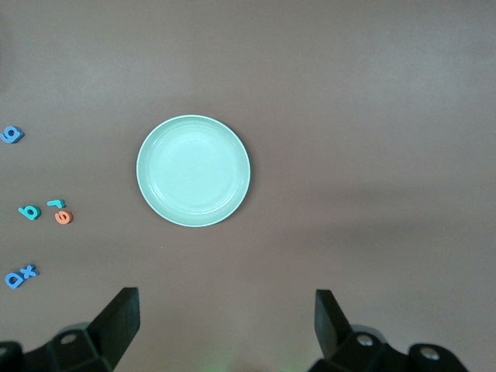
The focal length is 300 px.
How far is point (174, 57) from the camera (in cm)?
51.0
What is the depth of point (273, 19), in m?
0.50
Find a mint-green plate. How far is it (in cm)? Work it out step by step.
Position in the image: (194, 170)
Edges: (136, 171), (250, 171)
Apparent span = 250 − 136 = 114 px
Real span ≈ 20.1 cm
Distance from the camera = focal length × real span ÷ apparent span = 300 × 20.1 ÷ 114 = 52.9 cm
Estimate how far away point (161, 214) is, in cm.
54.3
